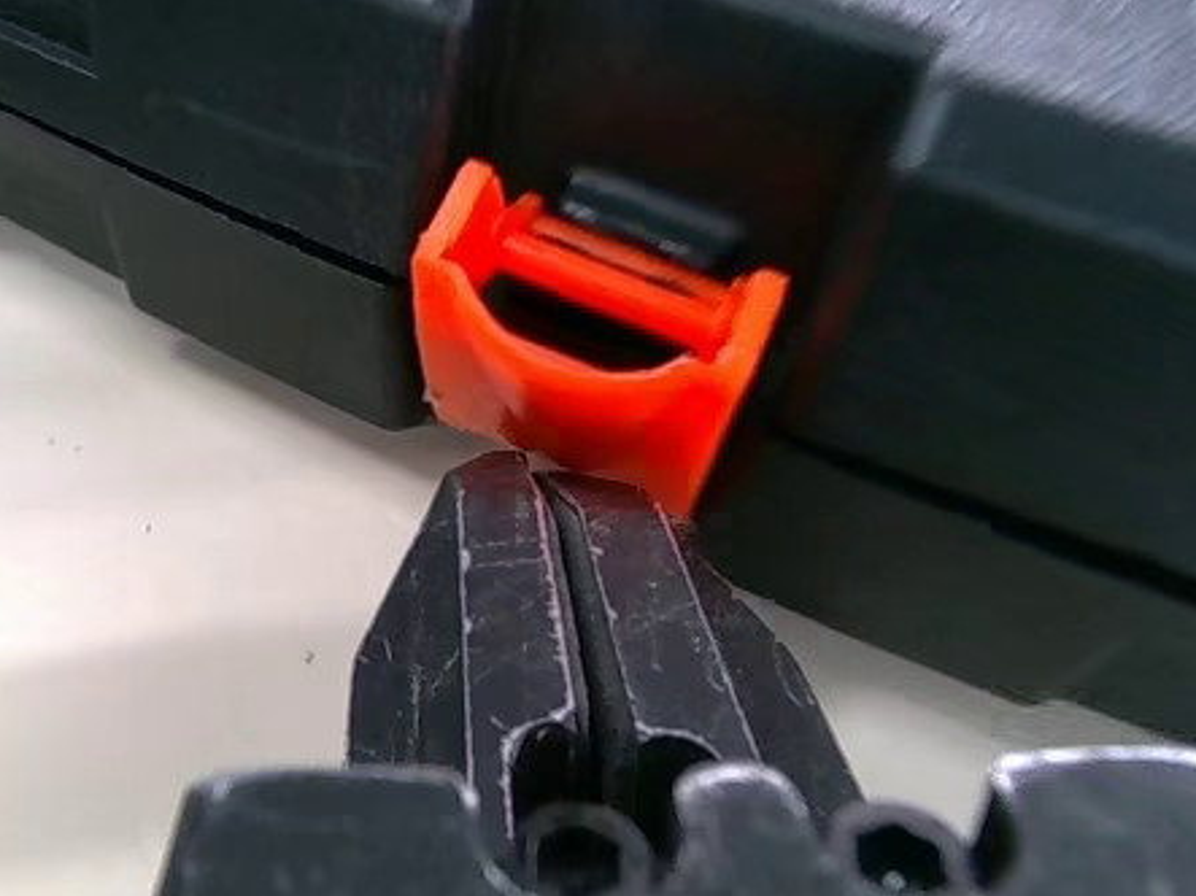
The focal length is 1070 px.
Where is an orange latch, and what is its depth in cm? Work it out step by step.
Pixel: (643, 427)
Edges: (414, 270), (741, 398)
Size in the image = sqrt((741 - 414)^2 + (398 - 270)^2) = 351 px
True size ≈ 3.2 cm
Depth = focal length * true size / size in the image = 1070 * 3.2 / 351 = 9.8 cm
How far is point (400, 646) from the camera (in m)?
0.069
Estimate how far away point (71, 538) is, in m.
0.122
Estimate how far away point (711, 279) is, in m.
0.101
